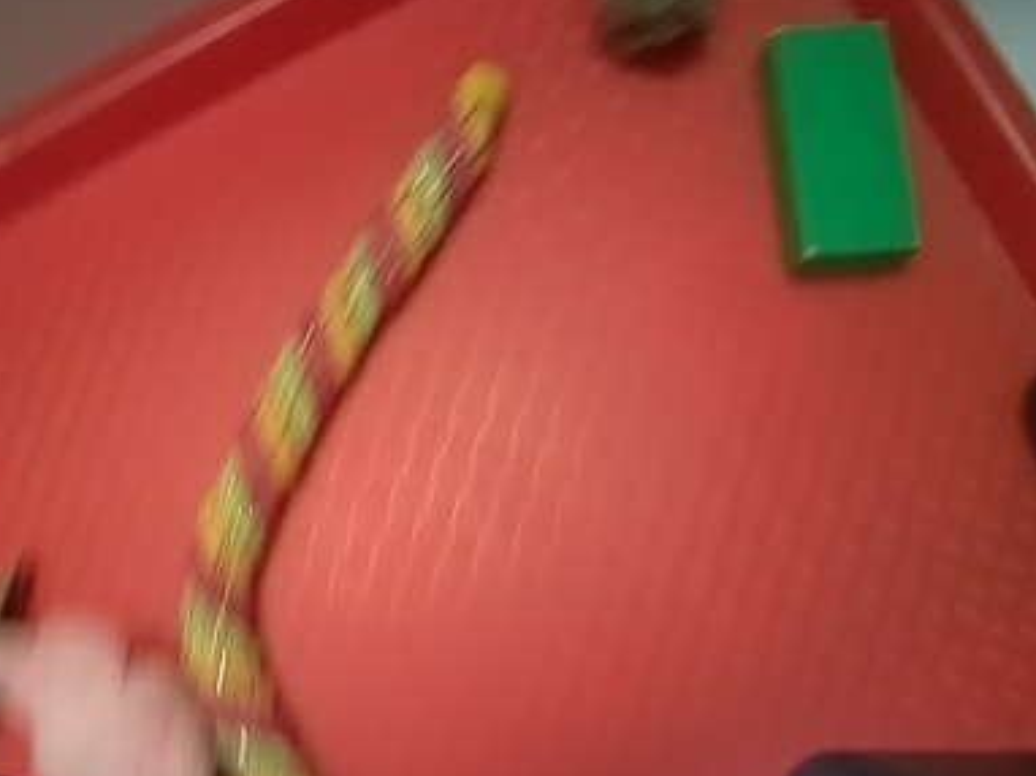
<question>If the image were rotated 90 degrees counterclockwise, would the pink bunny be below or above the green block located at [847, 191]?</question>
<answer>below</answer>
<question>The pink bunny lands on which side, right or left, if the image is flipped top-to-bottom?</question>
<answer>left</answer>
